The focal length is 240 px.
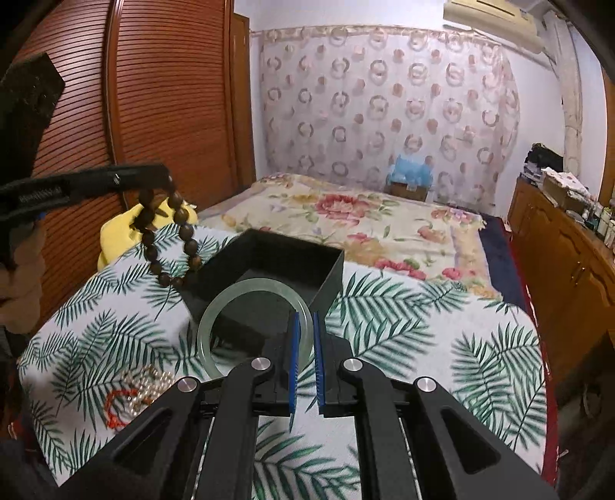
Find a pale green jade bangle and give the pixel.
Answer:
(216, 309)

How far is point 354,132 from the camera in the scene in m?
1.774

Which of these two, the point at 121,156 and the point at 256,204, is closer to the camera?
the point at 121,156

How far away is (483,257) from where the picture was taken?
2.607ft

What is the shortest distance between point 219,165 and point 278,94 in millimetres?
1197

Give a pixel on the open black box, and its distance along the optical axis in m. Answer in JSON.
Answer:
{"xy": [269, 265], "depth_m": 0.303}

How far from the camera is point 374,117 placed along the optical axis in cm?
164.0

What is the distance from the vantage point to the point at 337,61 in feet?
4.747

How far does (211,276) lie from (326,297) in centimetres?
12.8

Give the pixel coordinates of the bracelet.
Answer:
(169, 246)

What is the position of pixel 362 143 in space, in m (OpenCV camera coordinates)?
(0.474, -0.986, 1.805)

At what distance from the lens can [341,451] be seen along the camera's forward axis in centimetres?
13.5

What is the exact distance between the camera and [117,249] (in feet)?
1.645

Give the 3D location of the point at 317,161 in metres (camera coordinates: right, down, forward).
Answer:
(0.103, -0.901, 2.049)

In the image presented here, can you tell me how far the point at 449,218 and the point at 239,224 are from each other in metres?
1.028

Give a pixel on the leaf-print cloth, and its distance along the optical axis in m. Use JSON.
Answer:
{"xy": [423, 331], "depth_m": 0.223}

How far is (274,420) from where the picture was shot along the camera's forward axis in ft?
0.521

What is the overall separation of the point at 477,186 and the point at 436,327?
6.354 ft

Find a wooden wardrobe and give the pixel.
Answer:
(96, 115)

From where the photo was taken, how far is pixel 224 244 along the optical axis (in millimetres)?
367

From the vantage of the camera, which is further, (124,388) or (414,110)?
(414,110)

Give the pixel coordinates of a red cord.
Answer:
(109, 405)

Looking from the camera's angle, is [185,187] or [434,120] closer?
[185,187]
